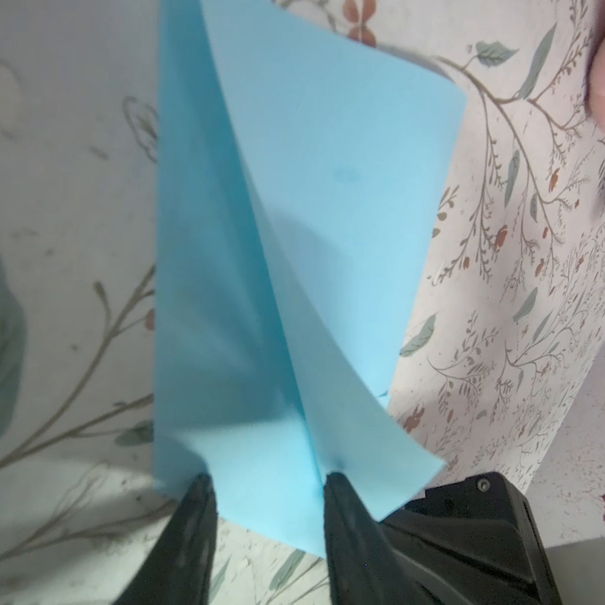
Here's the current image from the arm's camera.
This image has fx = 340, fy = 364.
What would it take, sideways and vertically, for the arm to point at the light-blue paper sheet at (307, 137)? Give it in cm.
1 centimetre right and 8 centimetres up

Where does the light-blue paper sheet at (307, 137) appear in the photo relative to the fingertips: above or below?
above

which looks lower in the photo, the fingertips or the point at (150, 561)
the point at (150, 561)

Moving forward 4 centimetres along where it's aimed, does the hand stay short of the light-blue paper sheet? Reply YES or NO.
NO

